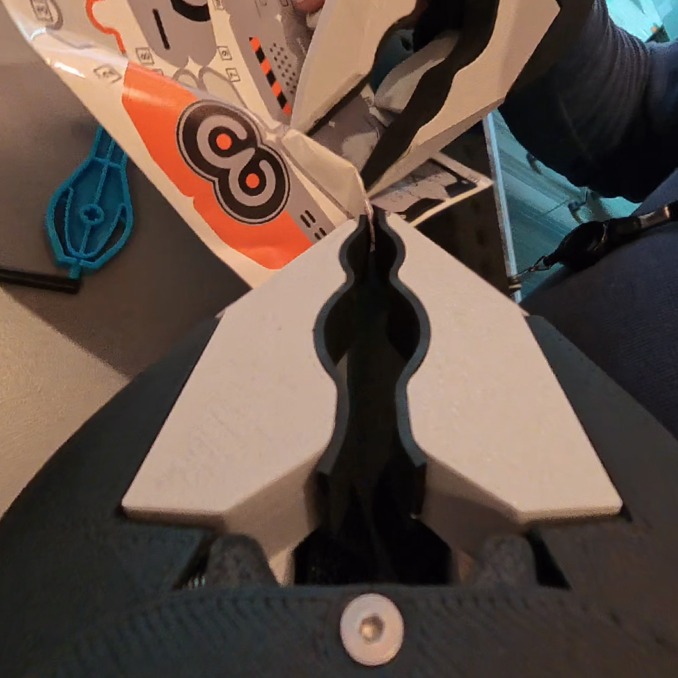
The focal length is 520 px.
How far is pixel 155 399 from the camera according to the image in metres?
0.083

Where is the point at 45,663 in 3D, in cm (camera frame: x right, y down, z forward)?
(-2.6, 2.8, 5.4)

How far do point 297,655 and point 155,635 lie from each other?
14mm

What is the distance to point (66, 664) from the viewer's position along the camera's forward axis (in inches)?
2.11

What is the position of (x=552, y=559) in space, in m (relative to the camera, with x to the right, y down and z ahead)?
(0.025, 0.024, 0.061)

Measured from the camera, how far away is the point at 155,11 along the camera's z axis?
0.129 metres

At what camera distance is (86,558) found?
65 millimetres

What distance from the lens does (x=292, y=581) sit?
7.34 inches

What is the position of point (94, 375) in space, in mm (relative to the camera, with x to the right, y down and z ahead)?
(-76, 9, 172)

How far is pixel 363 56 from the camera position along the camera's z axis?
134 millimetres

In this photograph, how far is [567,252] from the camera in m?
0.294

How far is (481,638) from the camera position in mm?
52

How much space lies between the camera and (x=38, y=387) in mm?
163
